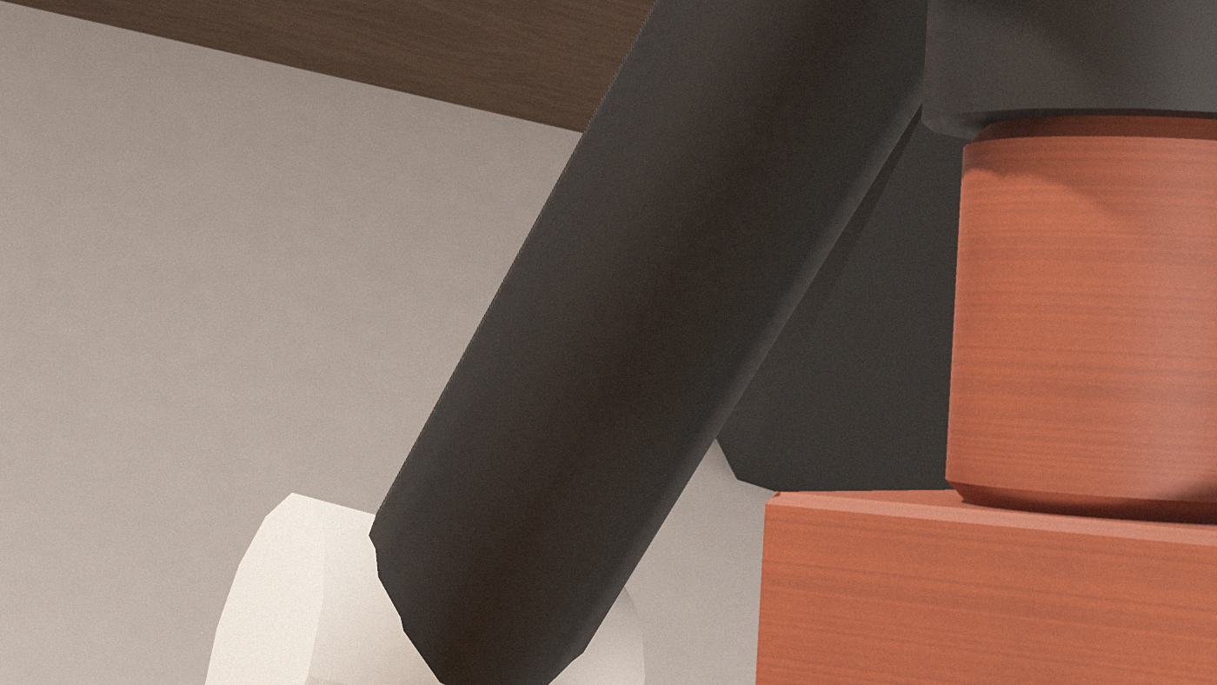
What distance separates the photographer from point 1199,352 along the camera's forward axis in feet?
1.05

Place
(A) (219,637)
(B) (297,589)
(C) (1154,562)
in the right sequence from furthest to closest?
(A) (219,637) > (B) (297,589) > (C) (1154,562)

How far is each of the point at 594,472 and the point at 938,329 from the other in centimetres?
256.9

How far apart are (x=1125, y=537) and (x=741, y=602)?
8.319 ft

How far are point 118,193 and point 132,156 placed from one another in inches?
5.81

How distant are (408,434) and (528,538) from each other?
227.0 centimetres

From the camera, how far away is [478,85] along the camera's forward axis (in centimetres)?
410.7

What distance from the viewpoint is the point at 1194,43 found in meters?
0.32

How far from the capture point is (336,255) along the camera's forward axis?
3260 millimetres

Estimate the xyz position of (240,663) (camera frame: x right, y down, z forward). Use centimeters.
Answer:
(-9.5, 8.3, 64.9)

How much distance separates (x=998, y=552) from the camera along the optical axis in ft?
1.06

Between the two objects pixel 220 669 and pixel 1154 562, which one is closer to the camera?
pixel 1154 562

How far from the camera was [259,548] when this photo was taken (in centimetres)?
66.2

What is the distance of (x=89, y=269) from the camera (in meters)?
2.88

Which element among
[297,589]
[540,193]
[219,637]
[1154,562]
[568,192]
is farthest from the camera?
[540,193]

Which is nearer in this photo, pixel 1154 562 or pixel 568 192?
pixel 1154 562

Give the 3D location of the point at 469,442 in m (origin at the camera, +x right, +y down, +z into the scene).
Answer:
(-0.033, 0.024, 0.594)

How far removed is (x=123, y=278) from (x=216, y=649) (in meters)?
2.28

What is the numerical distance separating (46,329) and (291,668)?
2144mm

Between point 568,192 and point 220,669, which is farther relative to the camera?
point 220,669

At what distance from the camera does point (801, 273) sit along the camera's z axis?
569 millimetres

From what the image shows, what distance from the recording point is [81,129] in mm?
3269

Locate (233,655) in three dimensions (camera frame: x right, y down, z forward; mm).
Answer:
(-98, 82, 657)
